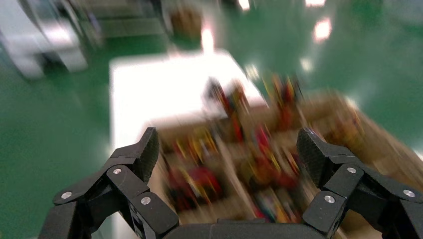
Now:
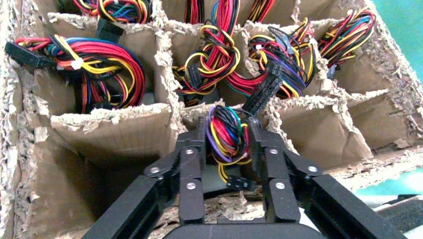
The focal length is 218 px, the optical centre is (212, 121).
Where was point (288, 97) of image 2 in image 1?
hidden
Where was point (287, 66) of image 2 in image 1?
hidden
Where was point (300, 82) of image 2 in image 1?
hidden
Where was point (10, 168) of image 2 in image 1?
hidden
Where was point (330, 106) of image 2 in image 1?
hidden
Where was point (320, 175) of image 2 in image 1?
on the gripper
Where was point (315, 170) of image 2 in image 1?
on the gripper
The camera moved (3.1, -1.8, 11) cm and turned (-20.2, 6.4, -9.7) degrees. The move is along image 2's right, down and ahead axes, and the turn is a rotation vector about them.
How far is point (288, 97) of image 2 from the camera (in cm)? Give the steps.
In image 1: hidden, so can't triangulate
Depth ≈ 22.1 cm
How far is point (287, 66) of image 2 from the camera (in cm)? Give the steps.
In image 1: hidden, so can't triangulate
Depth ≈ 19.8 cm
